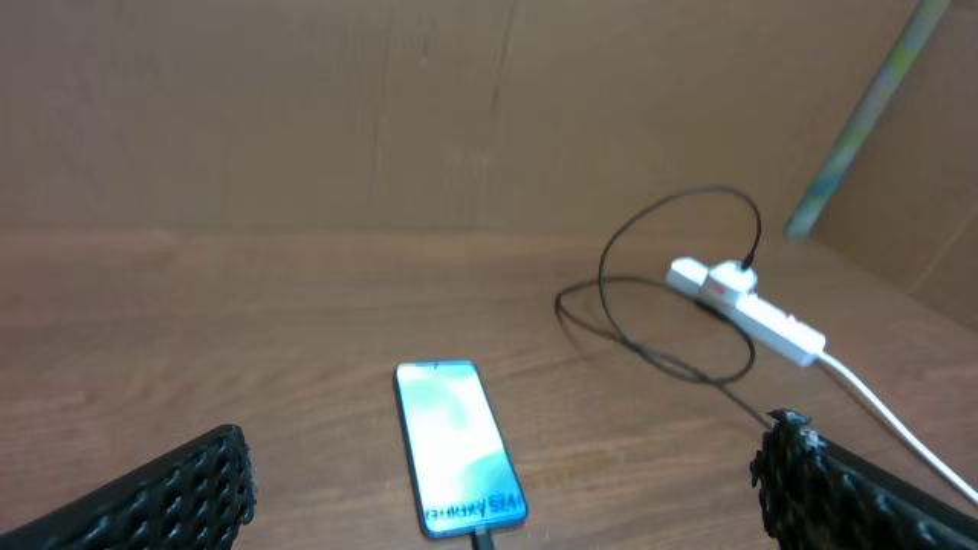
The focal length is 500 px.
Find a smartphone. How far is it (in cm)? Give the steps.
Position in the image: (463, 472)
Endpoints: (409, 454), (500, 437)
Apparent size = sqrt((500 - 409)^2 + (454 - 437)^2) = 93 px
True size ≈ 7.4 cm
Distance from the camera = focal length * true size / apparent size = 500 * 7.4 / 93 = 39.8 cm
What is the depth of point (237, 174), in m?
0.562
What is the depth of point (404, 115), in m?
0.599
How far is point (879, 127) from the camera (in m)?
0.908
